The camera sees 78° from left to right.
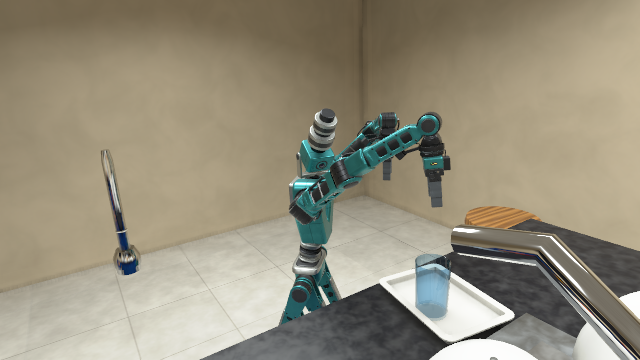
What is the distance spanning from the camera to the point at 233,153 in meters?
4.06

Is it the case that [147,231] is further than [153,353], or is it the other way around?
[147,231]

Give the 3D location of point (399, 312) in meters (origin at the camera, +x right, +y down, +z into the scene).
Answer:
(0.247, 0.412, 1.222)

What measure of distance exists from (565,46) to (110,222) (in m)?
3.97

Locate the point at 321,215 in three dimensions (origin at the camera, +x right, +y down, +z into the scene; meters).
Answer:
(0.006, 0.139, 1.541)

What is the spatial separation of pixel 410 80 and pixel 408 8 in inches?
27.76

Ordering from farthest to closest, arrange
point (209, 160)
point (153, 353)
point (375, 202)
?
1. point (375, 202)
2. point (209, 160)
3. point (153, 353)

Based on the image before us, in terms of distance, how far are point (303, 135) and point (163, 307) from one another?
7.659 ft

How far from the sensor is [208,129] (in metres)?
3.86

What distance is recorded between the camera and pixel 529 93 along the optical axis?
309.8 centimetres

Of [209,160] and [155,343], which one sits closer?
[155,343]

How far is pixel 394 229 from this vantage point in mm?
4086

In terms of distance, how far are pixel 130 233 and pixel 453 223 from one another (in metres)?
3.15

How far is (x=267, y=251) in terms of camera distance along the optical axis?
12.239 feet

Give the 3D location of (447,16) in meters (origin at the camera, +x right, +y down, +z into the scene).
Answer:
(1.165, -1.495, 3.592)

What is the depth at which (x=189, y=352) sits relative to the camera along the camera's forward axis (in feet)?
8.04

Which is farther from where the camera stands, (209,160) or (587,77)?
(209,160)

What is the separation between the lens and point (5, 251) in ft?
10.43

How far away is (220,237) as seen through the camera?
4084 mm

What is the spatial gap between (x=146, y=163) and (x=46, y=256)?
111.9 centimetres

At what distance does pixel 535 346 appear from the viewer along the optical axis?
1.03 metres

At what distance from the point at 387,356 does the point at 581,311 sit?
70.7cm

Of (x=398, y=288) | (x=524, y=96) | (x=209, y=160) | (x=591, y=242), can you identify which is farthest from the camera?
(x=209, y=160)
